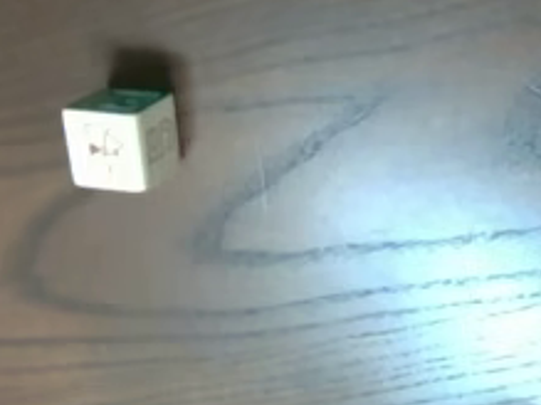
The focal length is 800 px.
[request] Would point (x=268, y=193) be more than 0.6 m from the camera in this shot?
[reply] No.
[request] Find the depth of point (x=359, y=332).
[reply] 0.341 m.
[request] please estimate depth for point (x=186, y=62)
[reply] 0.320 m.
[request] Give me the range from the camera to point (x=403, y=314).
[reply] 0.329 m.
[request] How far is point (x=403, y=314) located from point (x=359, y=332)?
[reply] 0.022 m.
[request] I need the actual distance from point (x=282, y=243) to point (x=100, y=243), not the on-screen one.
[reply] 0.085 m.
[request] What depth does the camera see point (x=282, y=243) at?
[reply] 0.337 m.
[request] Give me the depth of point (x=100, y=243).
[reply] 0.372 m.
